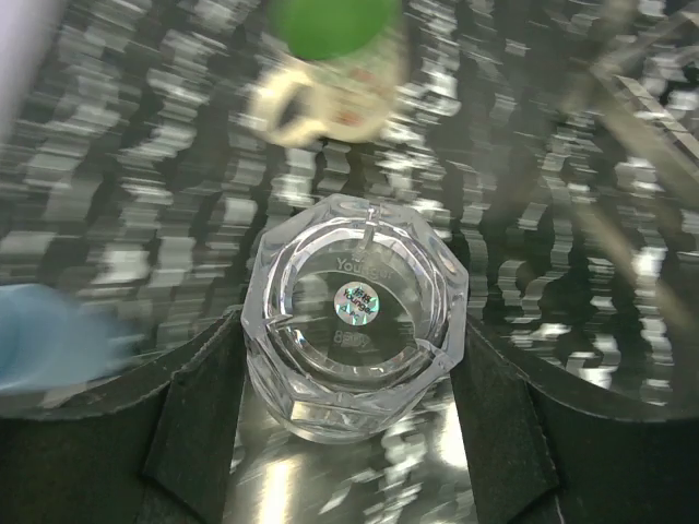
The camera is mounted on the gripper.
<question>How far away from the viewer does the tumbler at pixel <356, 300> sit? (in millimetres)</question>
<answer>about 121 mm</answer>
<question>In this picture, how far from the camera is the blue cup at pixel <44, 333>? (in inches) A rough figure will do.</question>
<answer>about 12 in</answer>
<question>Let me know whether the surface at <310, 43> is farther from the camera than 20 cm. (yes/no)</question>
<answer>yes</answer>
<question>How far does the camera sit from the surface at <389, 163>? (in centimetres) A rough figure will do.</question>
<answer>about 41 cm</answer>
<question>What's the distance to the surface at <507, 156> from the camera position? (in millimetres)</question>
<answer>about 394 mm</answer>
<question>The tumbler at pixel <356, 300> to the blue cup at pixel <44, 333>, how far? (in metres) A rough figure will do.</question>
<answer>about 0.29 m</answer>
